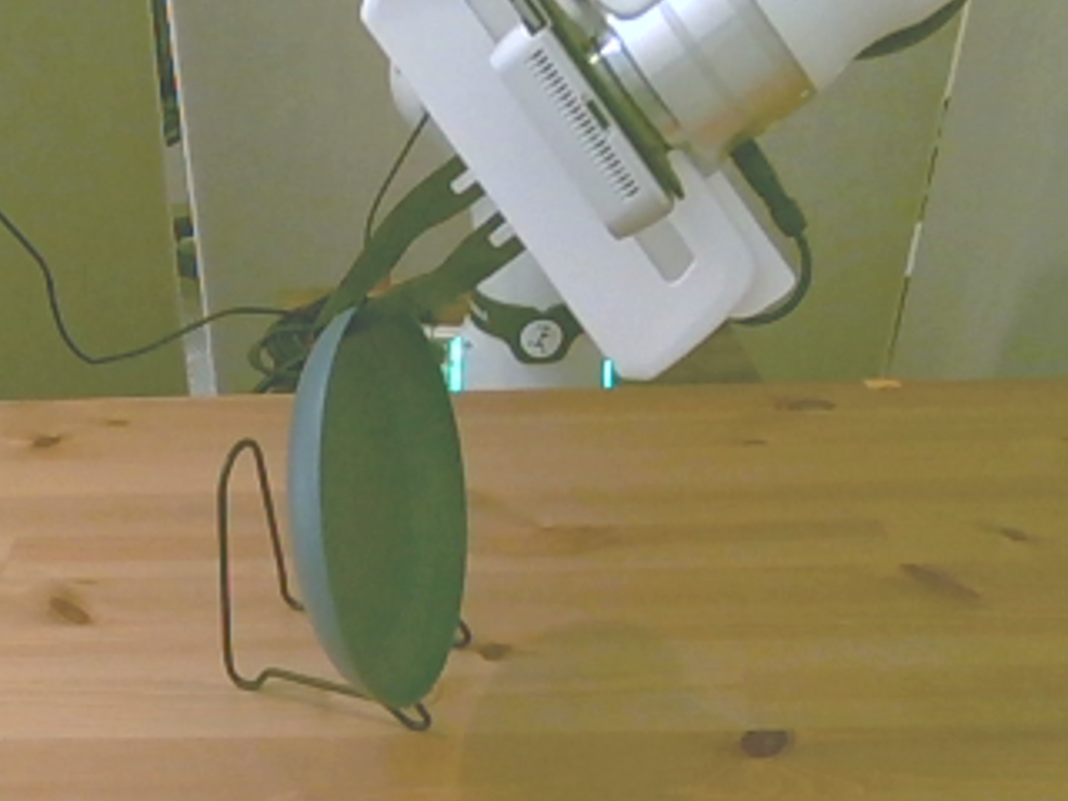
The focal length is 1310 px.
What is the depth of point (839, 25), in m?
0.473
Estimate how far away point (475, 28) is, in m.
0.524
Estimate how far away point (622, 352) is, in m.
0.548
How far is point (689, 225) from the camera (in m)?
0.523
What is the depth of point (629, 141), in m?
0.520
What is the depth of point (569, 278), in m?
0.545
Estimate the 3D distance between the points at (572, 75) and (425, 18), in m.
0.064
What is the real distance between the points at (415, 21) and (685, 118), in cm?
11.7
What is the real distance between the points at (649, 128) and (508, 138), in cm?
5.7
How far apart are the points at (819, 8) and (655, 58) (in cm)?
5.8
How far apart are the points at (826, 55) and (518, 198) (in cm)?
12.6
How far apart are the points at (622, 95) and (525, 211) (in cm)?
6.1
